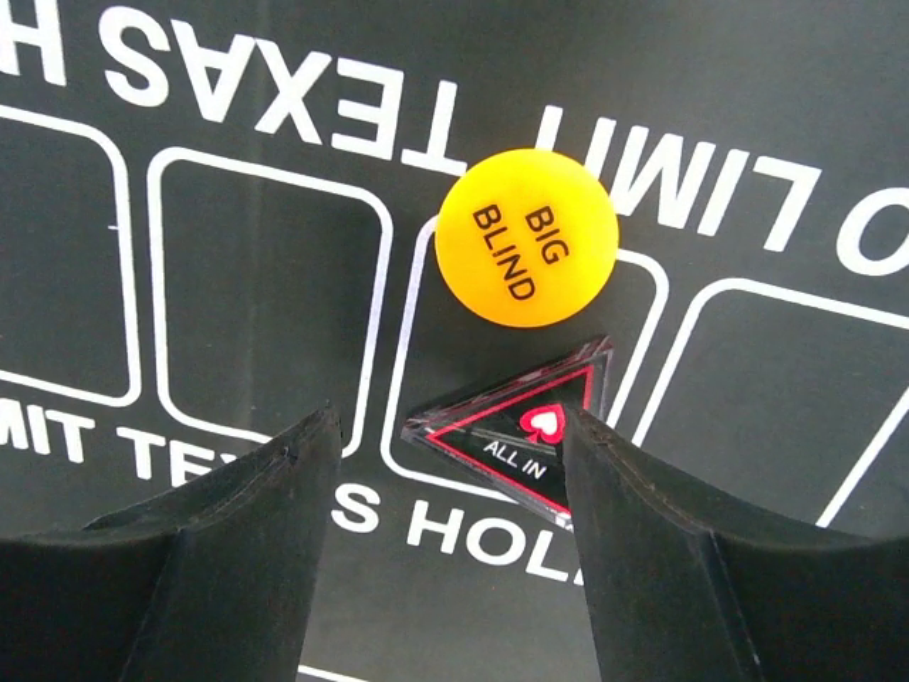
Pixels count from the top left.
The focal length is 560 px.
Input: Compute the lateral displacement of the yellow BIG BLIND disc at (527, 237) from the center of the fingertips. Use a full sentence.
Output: The side offset from the fingertips to the yellow BIG BLIND disc at (527, 237) works out to 21 millimeters right.
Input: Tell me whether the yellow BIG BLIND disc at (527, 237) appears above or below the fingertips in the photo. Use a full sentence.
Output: In the photo, the yellow BIG BLIND disc at (527, 237) is above the fingertips.
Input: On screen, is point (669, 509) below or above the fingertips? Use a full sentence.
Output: In the photo, point (669, 509) is below the fingertips.
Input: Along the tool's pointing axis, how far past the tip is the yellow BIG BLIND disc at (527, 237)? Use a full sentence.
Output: The remaining forward travel before the fingers are even with the yellow BIG BLIND disc at (527, 237) is 37 millimeters.
